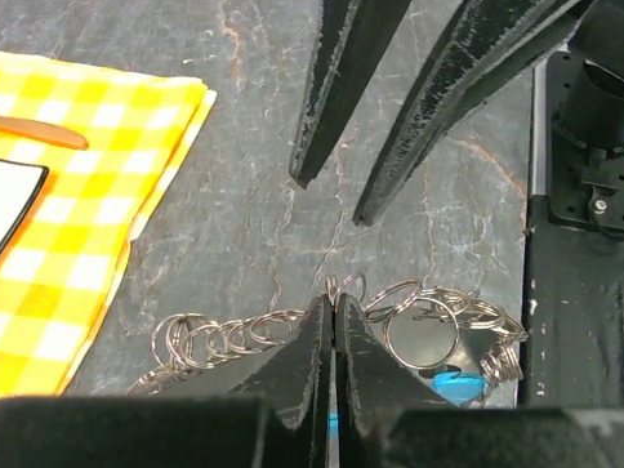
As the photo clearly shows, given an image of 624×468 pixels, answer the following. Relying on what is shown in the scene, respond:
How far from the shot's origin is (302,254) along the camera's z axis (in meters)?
0.365

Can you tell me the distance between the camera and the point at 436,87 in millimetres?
100

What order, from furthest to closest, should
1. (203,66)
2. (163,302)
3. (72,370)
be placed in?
(203,66) → (163,302) → (72,370)

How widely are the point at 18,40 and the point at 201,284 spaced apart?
1.156 ft

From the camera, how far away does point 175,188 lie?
40.4cm

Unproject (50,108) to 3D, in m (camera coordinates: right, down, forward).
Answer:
(-0.228, -0.109, 0.455)

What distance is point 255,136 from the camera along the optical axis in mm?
432

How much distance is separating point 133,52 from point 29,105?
108 mm

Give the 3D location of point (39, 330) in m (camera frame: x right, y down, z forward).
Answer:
(-0.176, 0.063, 0.334)

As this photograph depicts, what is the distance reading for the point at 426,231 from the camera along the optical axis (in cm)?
37.2

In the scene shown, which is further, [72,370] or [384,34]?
[72,370]

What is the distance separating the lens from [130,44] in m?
0.509

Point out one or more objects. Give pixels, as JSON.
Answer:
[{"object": "keyring", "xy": [423, 328]}]

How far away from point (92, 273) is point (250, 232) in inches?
4.39

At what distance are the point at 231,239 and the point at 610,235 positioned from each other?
27.2 cm

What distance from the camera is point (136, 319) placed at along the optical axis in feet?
1.126

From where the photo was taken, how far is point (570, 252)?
353 millimetres

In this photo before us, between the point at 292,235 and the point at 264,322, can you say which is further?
the point at 292,235
